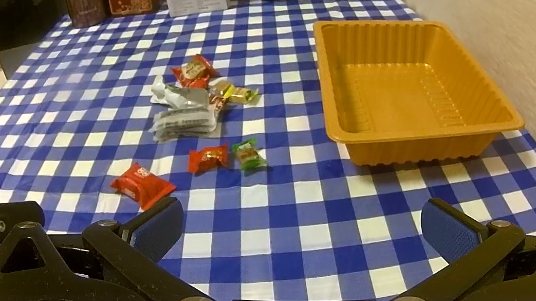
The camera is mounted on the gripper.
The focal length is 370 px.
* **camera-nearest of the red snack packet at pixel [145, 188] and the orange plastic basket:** red snack packet
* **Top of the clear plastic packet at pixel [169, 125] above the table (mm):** 20
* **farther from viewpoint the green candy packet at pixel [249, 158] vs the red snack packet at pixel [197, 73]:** red snack packet
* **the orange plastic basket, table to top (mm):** 64
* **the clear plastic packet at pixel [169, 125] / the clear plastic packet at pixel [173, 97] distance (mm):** 64
